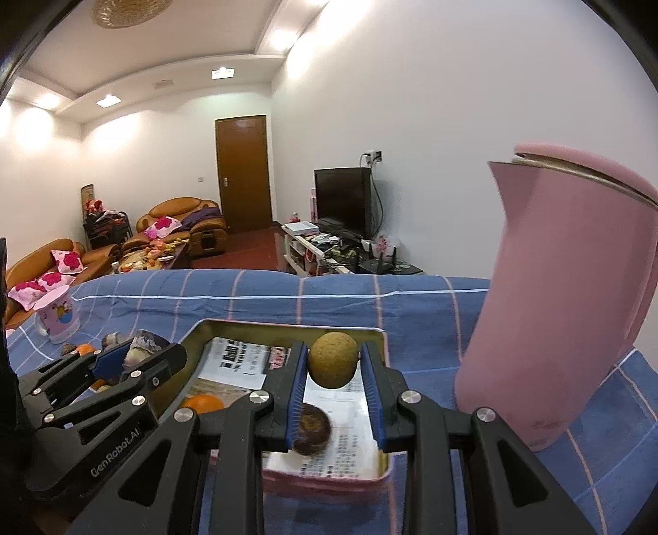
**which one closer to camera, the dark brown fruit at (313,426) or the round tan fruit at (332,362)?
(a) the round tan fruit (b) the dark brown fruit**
(a)

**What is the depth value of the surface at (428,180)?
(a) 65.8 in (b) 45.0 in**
(b)

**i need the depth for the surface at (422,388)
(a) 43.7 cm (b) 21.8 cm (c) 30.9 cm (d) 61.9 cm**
(b)

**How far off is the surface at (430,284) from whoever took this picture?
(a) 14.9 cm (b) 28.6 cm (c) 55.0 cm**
(b)

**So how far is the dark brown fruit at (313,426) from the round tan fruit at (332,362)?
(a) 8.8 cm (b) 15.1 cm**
(a)

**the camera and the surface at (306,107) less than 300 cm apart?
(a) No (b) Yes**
(b)

